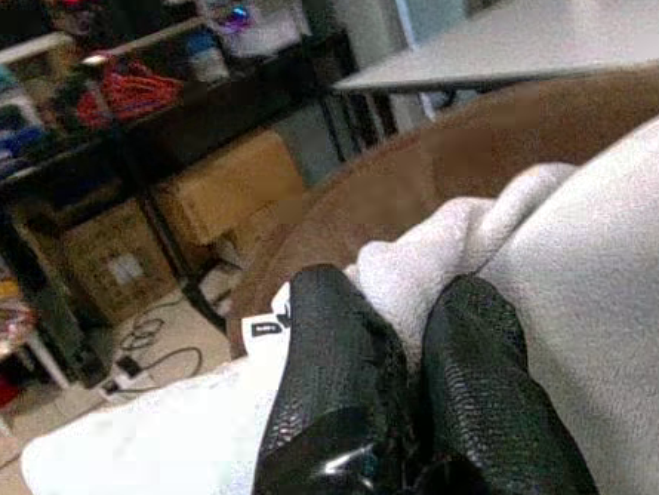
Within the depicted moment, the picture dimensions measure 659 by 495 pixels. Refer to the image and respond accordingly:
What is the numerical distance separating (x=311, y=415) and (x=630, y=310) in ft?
0.168

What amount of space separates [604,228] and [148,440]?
0.294 ft

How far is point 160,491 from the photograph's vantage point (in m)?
0.108

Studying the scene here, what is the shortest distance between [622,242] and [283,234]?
0.743m

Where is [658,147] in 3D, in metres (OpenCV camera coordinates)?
(0.048, -0.015, 0.086)

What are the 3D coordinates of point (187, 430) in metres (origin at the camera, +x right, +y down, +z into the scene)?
(-0.026, 0.034, 0.111)

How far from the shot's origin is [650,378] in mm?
85

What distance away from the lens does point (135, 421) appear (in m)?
0.121

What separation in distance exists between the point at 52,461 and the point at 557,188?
0.380 feet

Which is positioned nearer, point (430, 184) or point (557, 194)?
point (557, 194)

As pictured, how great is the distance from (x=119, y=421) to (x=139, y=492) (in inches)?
0.71

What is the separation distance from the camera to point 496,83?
0.861 m

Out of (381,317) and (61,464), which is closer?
(381,317)

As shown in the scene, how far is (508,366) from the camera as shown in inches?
2.73

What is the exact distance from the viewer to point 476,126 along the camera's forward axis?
0.759 m

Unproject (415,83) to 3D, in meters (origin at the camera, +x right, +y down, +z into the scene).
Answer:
(0.142, -0.272, 0.984)

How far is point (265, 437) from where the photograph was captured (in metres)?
0.066

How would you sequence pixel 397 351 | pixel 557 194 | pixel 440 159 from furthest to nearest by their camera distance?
1. pixel 440 159
2. pixel 557 194
3. pixel 397 351

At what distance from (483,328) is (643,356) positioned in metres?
0.028

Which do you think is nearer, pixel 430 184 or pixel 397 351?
pixel 397 351

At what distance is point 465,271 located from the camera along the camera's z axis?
0.093 m

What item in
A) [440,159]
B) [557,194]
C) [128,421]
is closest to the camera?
[557,194]

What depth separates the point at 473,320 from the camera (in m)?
0.078
